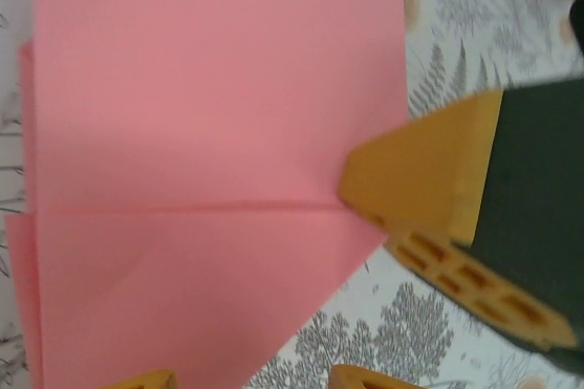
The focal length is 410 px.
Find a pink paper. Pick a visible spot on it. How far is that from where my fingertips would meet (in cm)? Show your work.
Where the fingertips would meet: at (252, 387), depth ≈ 9.3 cm
Pink paper: at (202, 92), depth ≈ 10.8 cm
Ahead = object depth − fingertip depth = 10.8 − 9.3 = 1.5 cm
Right of the fingertips ≈ -1.3 cm
Down from the fingertips ≈ -7.2 cm
Distance = √(ahead² + right² + down²) = √(1.5² + (-1.3)² + (-7.2)²) = 7.5 cm
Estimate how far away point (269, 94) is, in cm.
11.1
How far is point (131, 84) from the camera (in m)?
0.11
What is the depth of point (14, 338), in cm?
11.0
